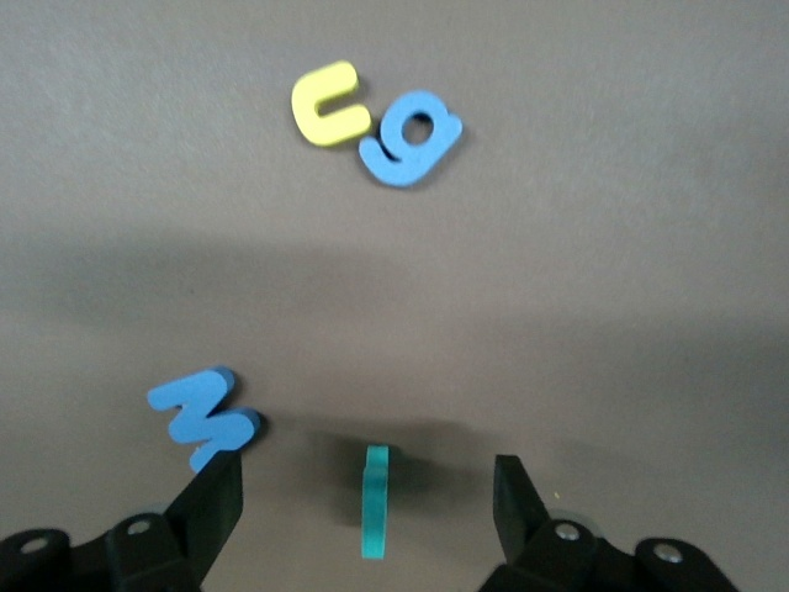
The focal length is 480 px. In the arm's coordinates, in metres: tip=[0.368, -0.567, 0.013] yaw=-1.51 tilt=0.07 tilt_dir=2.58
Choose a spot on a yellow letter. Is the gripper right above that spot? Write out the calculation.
Yellow letter: at (335, 80)
Where the gripper would land: (368, 481)
Gap right in the picture ≈ -0.008 m
Gap up in the picture ≈ 0.134 m
Picture right, in the arm's axes = (cos(yaw), sin(yaw)) = (cos(-1.51), sin(-1.51)) = (0.061, -0.998)
Picture up, in the arm's axes = (-sin(yaw), cos(yaw)) = (0.998, 0.061)
Move = gap right × picture right + gap up × picture up = -0.008 × (0.061, -0.998) + 0.134 × (0.998, 0.061) = (0.133, 0.016) m
New position = tip + move = (0.368, -0.567) + (0.133, 0.016) = (0.501, -0.551) m
Distance to move = √(0.133² + 0.016²) = 0.134 m
Lined up (within 0.02 m)? 0.134 ≥ 0.02, so no
